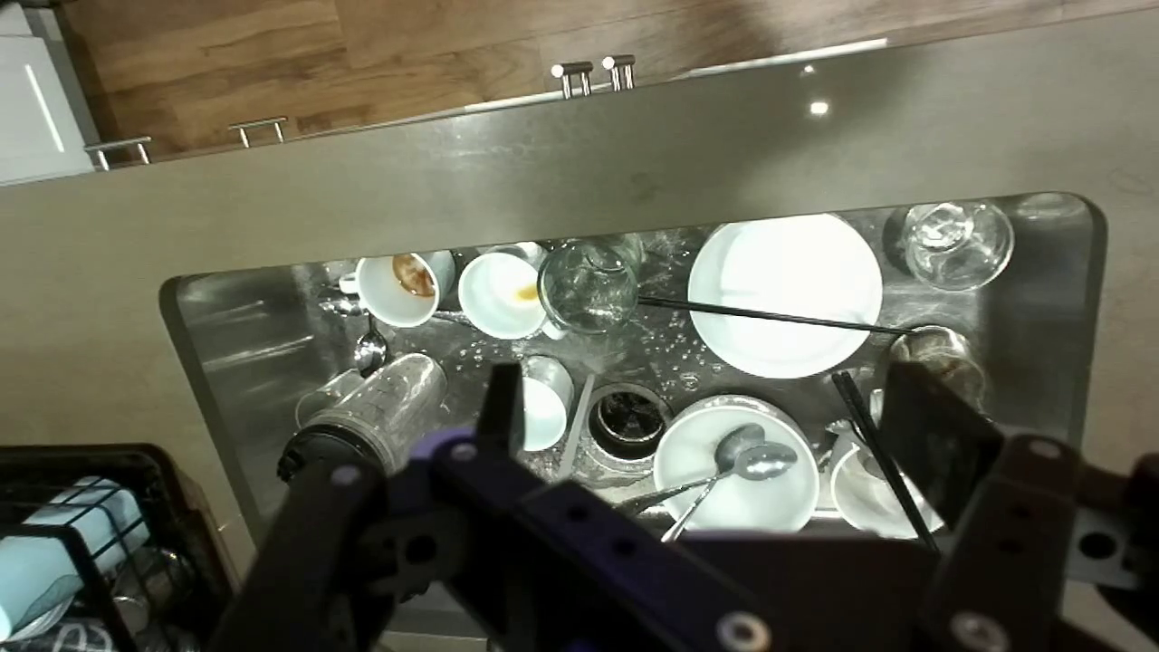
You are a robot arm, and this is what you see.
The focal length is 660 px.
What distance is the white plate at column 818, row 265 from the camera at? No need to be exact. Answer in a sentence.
In this image, the depth of the white plate at column 818, row 265 is roughly 0.57 m.
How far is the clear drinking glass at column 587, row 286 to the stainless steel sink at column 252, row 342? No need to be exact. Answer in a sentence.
In the real scene, the clear drinking glass at column 587, row 286 and the stainless steel sink at column 252, row 342 are separated by 0.36 m, point to point.
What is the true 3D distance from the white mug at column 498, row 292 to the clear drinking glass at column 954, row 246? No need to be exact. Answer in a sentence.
The 3D distance between the white mug at column 498, row 292 and the clear drinking glass at column 954, row 246 comes to 0.41 m.
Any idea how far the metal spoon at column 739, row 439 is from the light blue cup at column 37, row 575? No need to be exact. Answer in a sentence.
The distance separating the metal spoon at column 739, row 439 and the light blue cup at column 37, row 575 is roughly 0.64 m.
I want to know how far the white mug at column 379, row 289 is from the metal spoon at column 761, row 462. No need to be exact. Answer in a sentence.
Going straight from the white mug at column 379, row 289 to the metal spoon at column 761, row 462 covers 0.43 m.
